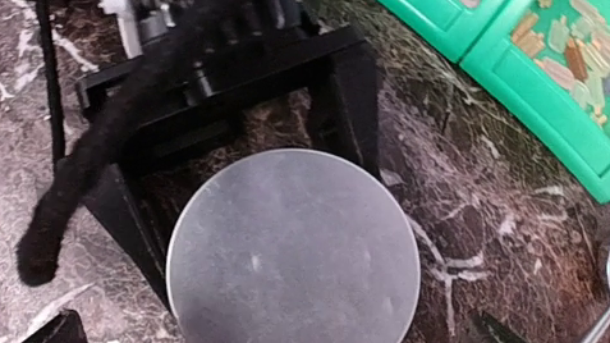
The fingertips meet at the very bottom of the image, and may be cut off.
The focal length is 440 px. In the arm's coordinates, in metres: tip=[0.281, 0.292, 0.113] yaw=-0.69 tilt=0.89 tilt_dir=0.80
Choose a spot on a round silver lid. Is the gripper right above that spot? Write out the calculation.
Round silver lid: at (292, 265)
Going straight down, the gripper lands at: (262, 334)
Error right in the image ~ 0.010 m
Error up in the image ~ 0.021 m
Image right, in the arm's axes = (cos(yaw), sin(yaw)) = (cos(-0.69), sin(-0.69)) = (0.771, -0.637)
Image up, in the arm's axes = (-sin(yaw), cos(yaw)) = (0.637, 0.771)
Move = error right * image right + error up * image up = 0.010 * (0.771, -0.637) + 0.021 * (0.637, 0.771) = (0.021, 0.010) m
Target = tip + move = (0.281, 0.292) + (0.021, 0.010) = (0.302, 0.302) m
Length of the move = sqrt(0.021**2 + 0.010**2) = 0.023 m
Lined up (within 0.02 m)? 0.023 >= 0.02, so no
